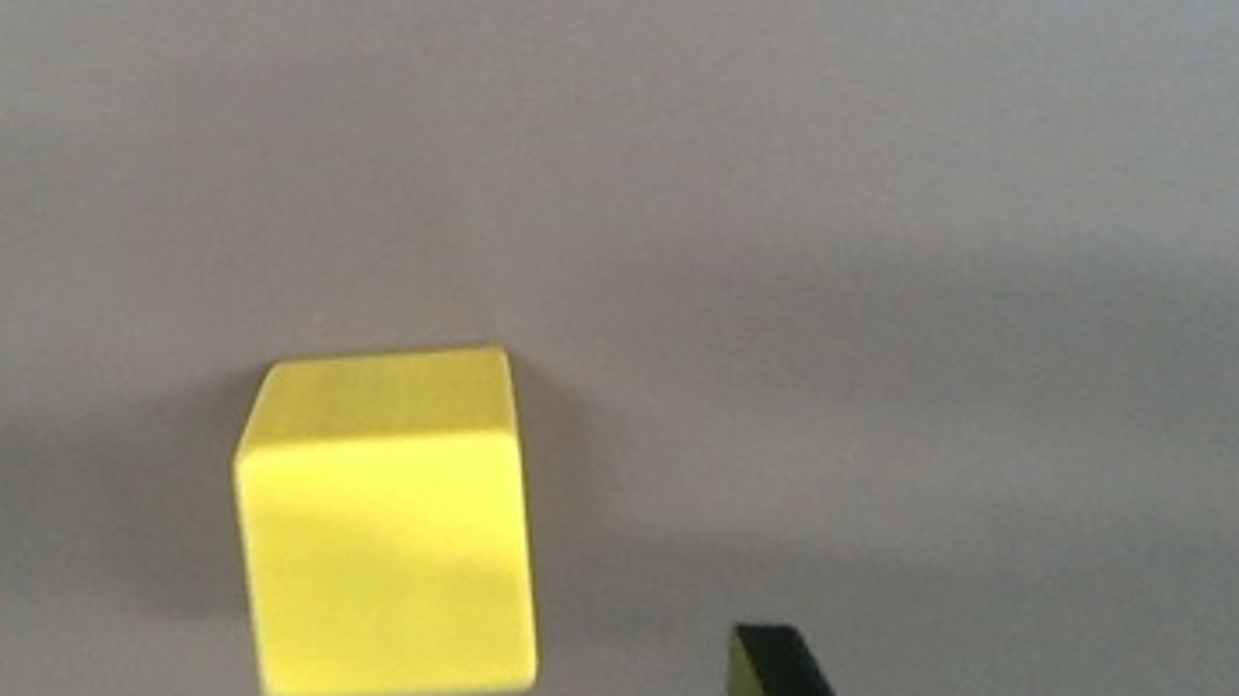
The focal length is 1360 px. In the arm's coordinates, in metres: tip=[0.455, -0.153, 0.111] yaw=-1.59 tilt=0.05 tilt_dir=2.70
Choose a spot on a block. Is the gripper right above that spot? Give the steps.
Block: pixel (390, 522)
Spot straight below the gripper: (377, 424)
Gap right in the picture ≈ 0.002 m
Gap up in the picture ≈ -0.016 m
Picture right, in the arm's axes = (cos(yaw), sin(yaw)) = (cos(-1.59), sin(-1.59)) = (-0.019, -1.000)
Picture up, in the arm's axes = (-sin(yaw), cos(yaw)) = (1.000, -0.019)
Move = gap right * picture right + gap up * picture up = 0.002 * (-0.019, -1.000) + (-0.016) * (1.000, -0.019) = (-0.016, -0.002) m
Goal = tip + move = (0.455, -0.153) + (-0.016, -0.002) = (0.439, -0.155) m
Length of the move = sqrt((-0.016)^2 + (-0.002)^2) = 0.016 m
Lined up (within 0.02 m)? 0.016 < 0.02, so yes
